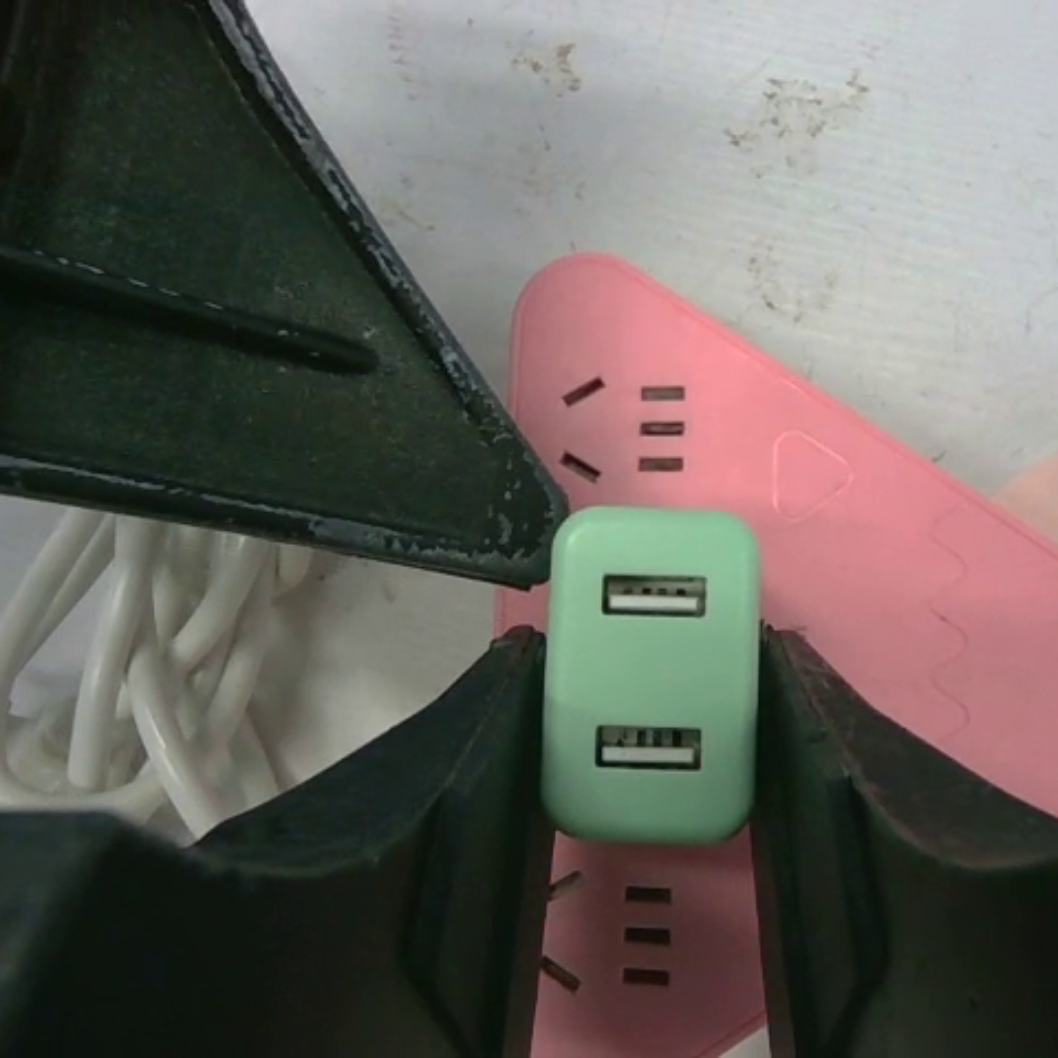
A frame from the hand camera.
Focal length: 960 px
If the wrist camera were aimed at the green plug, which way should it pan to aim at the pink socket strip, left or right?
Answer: right
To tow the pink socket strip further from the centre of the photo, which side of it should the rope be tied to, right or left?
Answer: right
